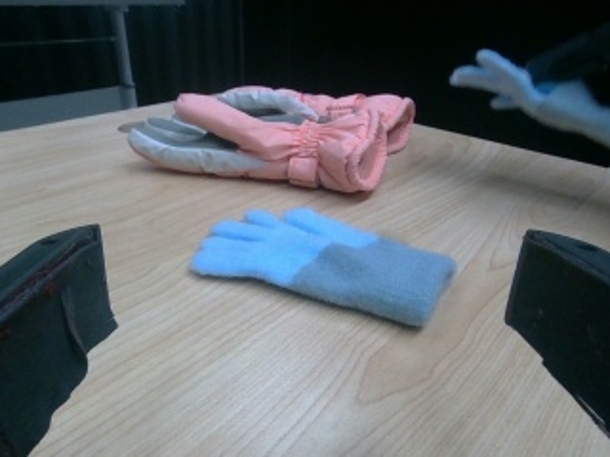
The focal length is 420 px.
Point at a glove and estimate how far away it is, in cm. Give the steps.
Location: (328, 261)
Edges: (213, 231), (443, 287)
Size in the image = √((443 − 213)² + (287 − 231)²) = 237 px
True size ≈ 13.2 cm
Depth = focal length × true size / size in the image = 420 × 13.2 / 237 = 23.4 cm
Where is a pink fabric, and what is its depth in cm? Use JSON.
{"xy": [328, 155], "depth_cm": 29.5}
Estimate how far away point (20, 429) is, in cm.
6.4
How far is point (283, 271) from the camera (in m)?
0.21
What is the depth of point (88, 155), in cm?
38.9
